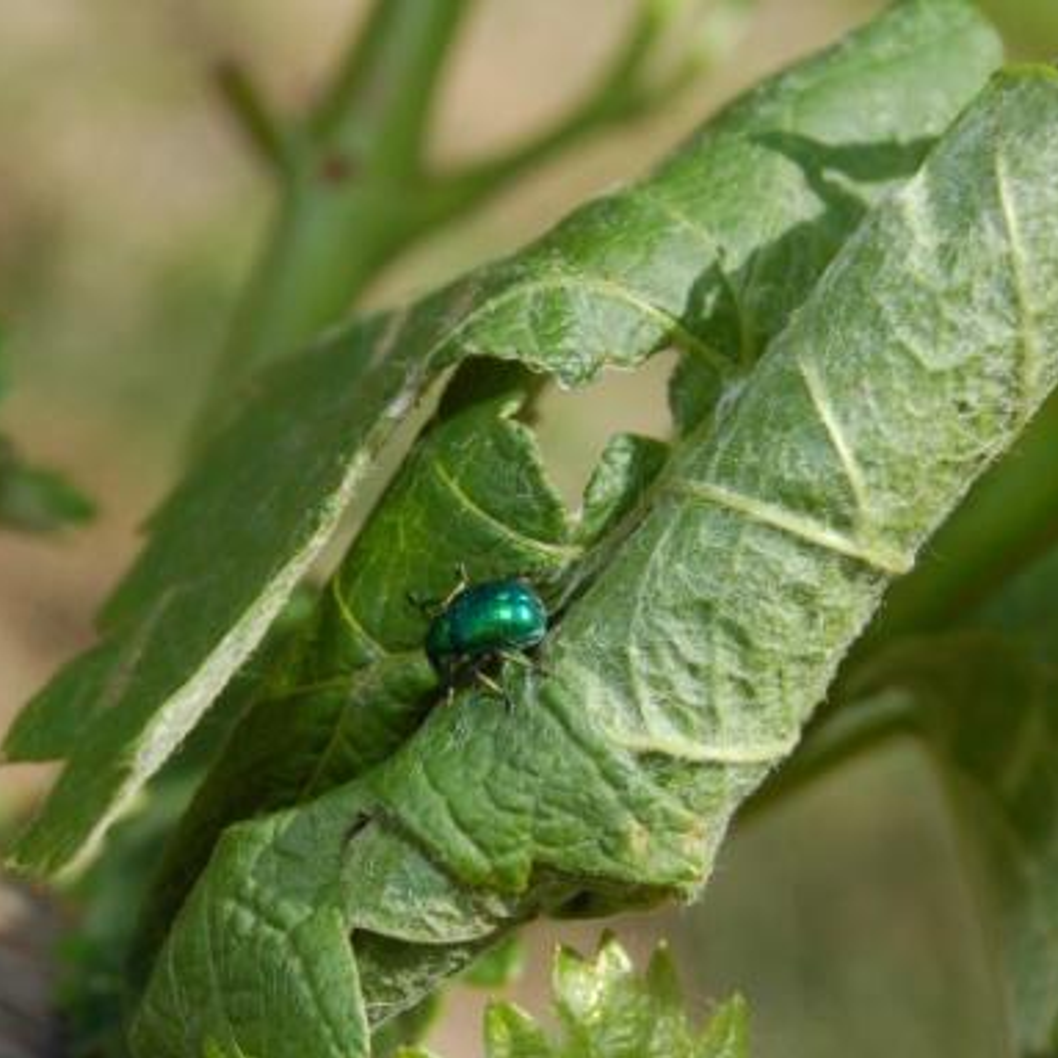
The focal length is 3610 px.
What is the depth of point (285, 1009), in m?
0.177
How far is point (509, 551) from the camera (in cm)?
18.0
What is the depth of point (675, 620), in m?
0.173
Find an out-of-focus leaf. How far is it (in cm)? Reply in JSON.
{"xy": [1017, 805], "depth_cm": 20.7}
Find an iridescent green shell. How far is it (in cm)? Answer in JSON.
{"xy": [484, 625], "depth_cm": 17.4}
